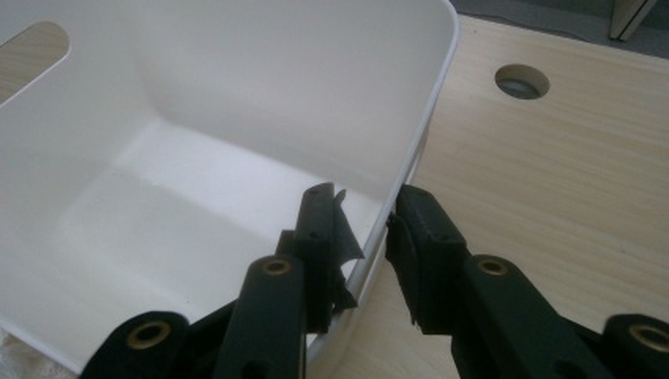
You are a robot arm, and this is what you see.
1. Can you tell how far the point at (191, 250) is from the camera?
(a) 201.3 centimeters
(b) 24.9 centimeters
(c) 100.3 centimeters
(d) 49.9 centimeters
b
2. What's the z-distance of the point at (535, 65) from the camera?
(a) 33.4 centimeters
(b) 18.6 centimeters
a
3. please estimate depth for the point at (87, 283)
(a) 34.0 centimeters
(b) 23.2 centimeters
b
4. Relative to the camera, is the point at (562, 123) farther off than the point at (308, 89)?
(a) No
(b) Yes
b
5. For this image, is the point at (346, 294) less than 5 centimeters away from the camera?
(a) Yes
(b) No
b
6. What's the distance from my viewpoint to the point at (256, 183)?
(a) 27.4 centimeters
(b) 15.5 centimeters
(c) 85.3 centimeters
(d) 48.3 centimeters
a
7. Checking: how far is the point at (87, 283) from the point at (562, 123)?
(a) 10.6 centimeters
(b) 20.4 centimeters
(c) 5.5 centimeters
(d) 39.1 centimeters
d
